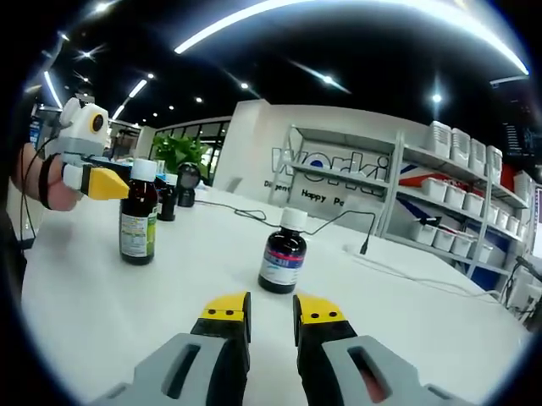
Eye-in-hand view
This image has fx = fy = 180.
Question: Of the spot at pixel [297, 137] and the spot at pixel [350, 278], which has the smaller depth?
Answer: The spot at pixel [350, 278] is closer to the camera.

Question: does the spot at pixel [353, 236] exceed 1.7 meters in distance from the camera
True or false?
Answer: False

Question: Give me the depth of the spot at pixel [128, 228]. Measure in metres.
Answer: It's roughly 0.136 meters from the lens.

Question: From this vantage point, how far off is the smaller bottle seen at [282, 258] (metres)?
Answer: The smaller bottle seen at [282, 258] sits about 0.187 meters away.

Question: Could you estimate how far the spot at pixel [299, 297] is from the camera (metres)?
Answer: It's about 0.096 meters away.

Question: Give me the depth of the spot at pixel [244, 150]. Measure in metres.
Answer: Looks like 3.016 meters.

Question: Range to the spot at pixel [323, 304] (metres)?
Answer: Depth: 0.086 meters.

